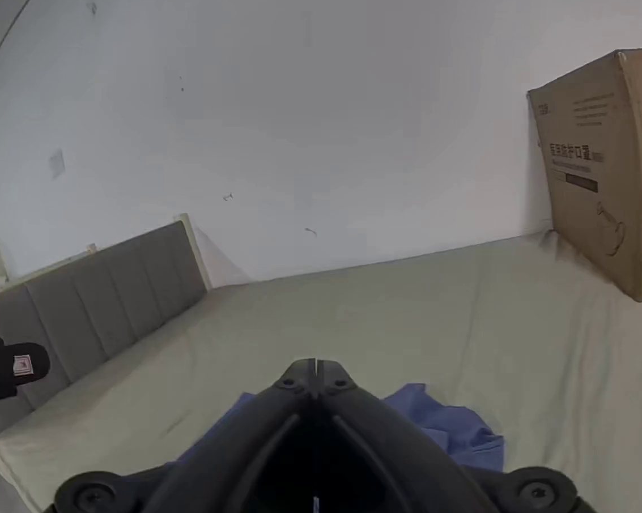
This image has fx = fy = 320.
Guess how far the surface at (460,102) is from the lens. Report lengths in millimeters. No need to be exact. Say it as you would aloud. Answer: Nine hundred sixty-five millimetres.
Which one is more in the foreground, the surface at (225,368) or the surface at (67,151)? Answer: The surface at (225,368).
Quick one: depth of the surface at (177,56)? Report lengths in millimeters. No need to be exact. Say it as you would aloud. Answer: One thousand two hundred four millimetres.
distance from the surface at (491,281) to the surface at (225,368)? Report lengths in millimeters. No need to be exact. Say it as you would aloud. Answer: Seven hundred seventeen millimetres.
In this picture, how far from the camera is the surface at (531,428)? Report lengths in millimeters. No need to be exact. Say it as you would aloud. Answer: Three hundred forty millimetres.
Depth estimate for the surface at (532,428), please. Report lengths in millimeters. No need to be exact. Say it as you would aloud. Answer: Three hundred forty millimetres.
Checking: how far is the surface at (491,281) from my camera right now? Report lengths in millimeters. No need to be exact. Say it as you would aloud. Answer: Seven hundred eighty-eight millimetres.
